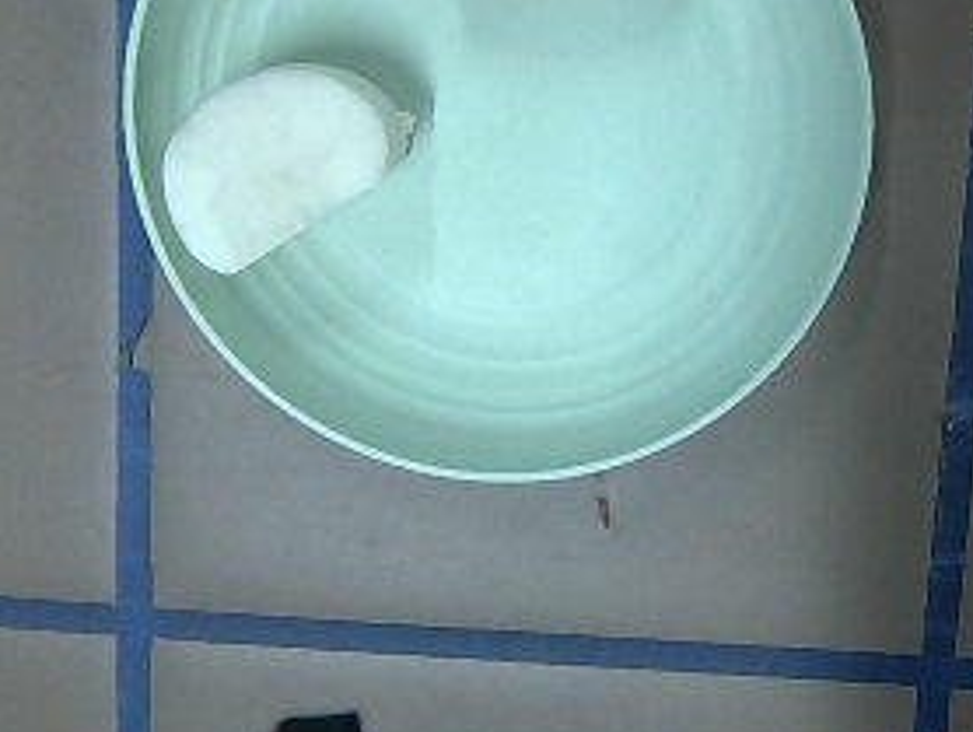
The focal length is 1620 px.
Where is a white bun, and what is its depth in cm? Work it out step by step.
Location: (281, 166)
Opposite edges: (170, 220), (377, 87)
Apparent size = sqrt((377 - 170)**2 + (220 - 87)**2) = 246 px
Actual size ~ 6.2 cm
Depth = focal length * actual size / apparent size = 1620 * 6.2 / 246 = 40.8 cm
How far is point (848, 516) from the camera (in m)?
0.477
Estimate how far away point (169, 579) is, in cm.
48.3
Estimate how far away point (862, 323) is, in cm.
46.6
